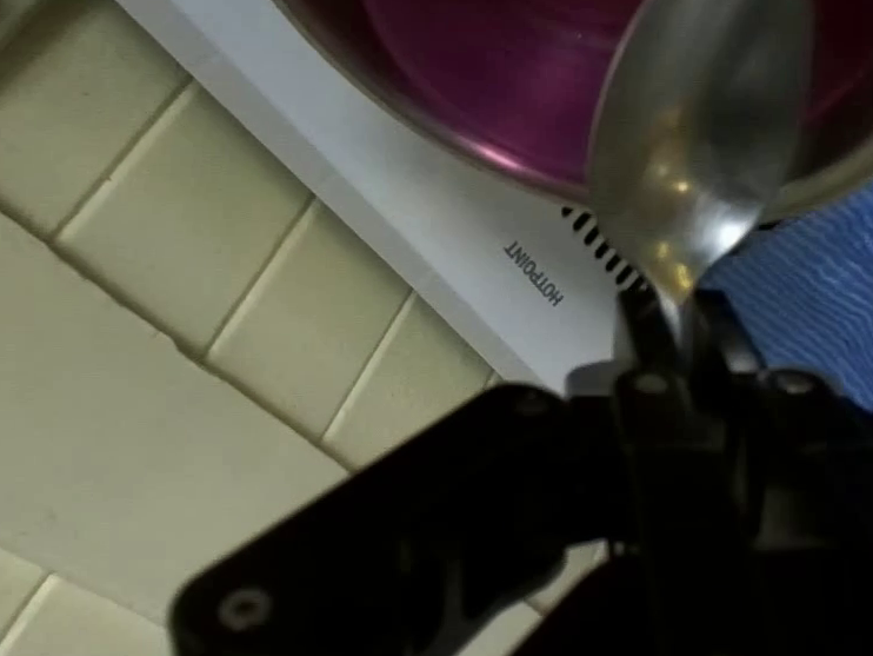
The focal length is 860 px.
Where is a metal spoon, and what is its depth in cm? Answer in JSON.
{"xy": [706, 85], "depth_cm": 14.9}
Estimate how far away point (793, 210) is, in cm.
20.0
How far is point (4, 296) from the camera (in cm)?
33.4
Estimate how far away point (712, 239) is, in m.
0.158
